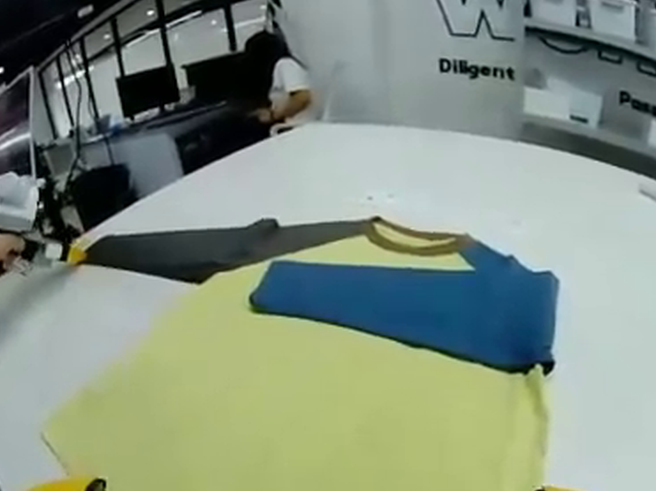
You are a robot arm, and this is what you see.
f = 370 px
The image puts the surface at x=71, y=82 at a depth of 4.50 m.
Of the surface at x=89, y=161 and the surface at x=572, y=292, the one farther from the camera is the surface at x=89, y=161.
In this image, the depth of the surface at x=308, y=30 is roughly 2.33 m.
The surface at x=18, y=172 is at a depth of 0.53 m.
Of the surface at x=350, y=27 and the surface at x=541, y=237, the camera is closer to the surface at x=541, y=237.
The distance of the surface at x=18, y=172 from the surface at x=572, y=292 is about 0.90 m.
Straight-line distance, the surface at x=71, y=82 to the surface at x=541, y=237: 6.48 m.
